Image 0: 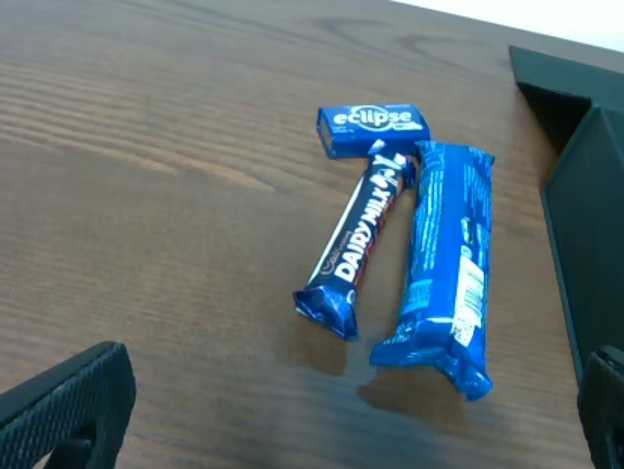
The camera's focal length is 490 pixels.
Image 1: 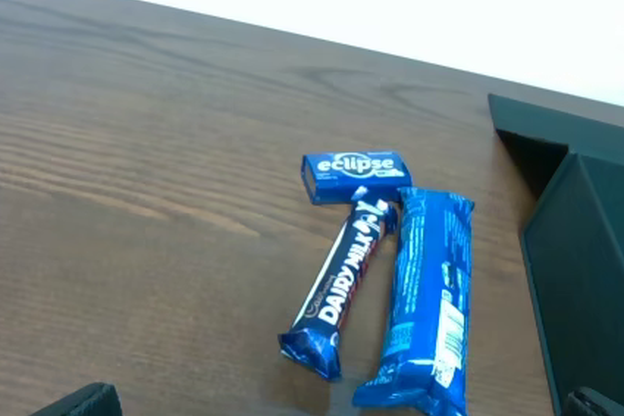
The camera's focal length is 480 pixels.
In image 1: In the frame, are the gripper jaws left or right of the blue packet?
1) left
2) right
1)
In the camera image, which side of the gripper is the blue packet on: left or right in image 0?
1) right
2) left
1)
